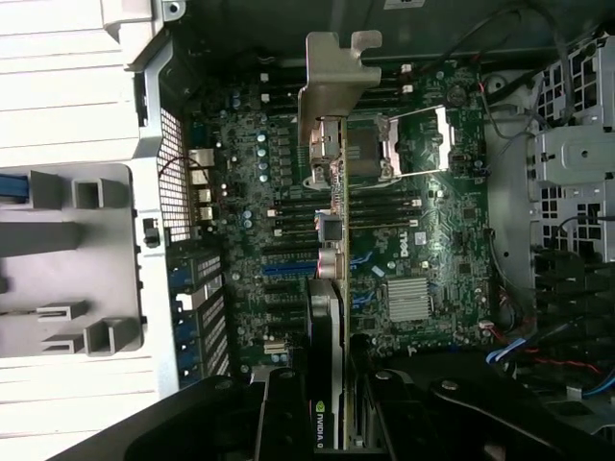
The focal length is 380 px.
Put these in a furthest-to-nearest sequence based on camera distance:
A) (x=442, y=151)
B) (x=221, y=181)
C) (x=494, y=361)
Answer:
(x=221, y=181) → (x=442, y=151) → (x=494, y=361)

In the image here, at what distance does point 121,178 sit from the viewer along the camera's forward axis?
0.409 meters

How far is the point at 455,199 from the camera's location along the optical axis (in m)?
0.399

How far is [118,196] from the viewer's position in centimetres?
40.0

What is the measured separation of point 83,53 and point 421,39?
1.167ft

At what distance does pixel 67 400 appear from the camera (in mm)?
425

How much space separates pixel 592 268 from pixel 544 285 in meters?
0.040

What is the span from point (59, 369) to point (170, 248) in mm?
281

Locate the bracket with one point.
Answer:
[335, 77]

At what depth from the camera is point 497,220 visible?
0.415 m

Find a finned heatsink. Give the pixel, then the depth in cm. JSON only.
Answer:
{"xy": [407, 299], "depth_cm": 40.0}

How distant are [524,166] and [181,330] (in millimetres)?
387

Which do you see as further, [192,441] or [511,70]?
[511,70]

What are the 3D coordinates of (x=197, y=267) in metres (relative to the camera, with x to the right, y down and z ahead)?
(-0.088, 0.026, 0.306)

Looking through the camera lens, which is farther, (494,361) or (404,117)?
(404,117)

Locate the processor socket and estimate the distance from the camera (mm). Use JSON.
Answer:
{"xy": [385, 145], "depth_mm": 389}

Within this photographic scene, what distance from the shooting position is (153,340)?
252 millimetres

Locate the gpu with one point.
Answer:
[332,239]

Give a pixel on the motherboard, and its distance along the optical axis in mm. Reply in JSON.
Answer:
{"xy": [422, 239], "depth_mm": 400}

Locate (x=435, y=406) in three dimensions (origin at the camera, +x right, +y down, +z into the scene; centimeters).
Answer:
(3.4, 4.5, 9.8)

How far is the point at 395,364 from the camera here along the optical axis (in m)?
0.380

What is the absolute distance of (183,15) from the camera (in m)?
0.246
